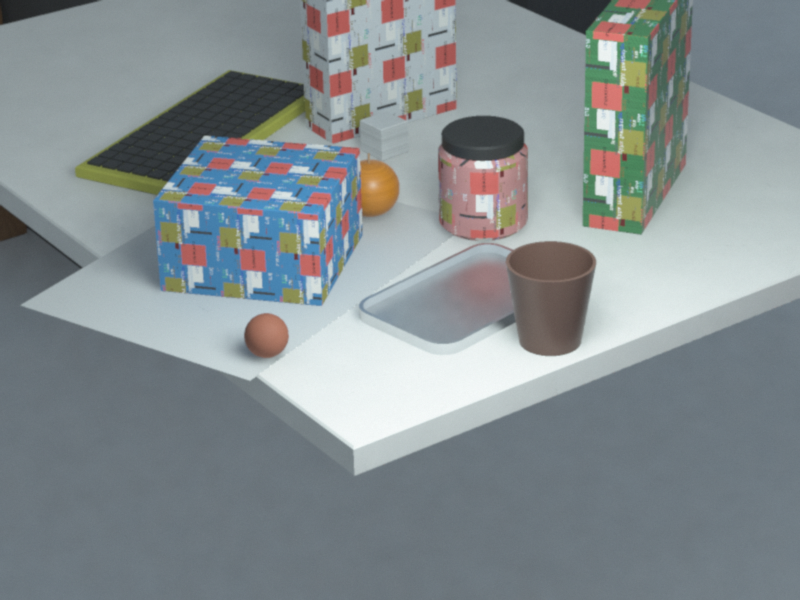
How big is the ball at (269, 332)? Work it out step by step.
Real size ≈ 3.8 cm
Edge pixels: (251, 351), (281, 320)
Size in the image = √((281 − 251)² + (351 − 320)²) = 43 px
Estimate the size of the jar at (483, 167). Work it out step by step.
Real size ≈ 12.5 cm
Edge pixels: (483, 115), (483, 240)
Size in the image = 240 − 115 = 125 px
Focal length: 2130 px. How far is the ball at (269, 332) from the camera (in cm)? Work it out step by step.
Distance = focal length × real size ÷ size in the image = 2130 × 3.8 ÷ 43 = 188.2 cm
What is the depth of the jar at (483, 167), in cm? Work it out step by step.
Distance = focal length × real size ÷ size in the image = 2130 × 12.5 ÷ 125 = 213.0 cm
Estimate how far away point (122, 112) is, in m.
2.40
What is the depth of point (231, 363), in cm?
189.0
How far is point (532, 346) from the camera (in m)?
1.89
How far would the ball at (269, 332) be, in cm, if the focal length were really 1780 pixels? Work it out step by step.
Distance = focal length × real size ÷ size in the image = 1780 × 3.8 ÷ 43 = 157.3 cm
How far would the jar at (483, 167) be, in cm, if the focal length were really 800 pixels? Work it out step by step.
Distance = focal length × real size ÷ size in the image = 800 × 12.5 ÷ 125 = 80.0 cm
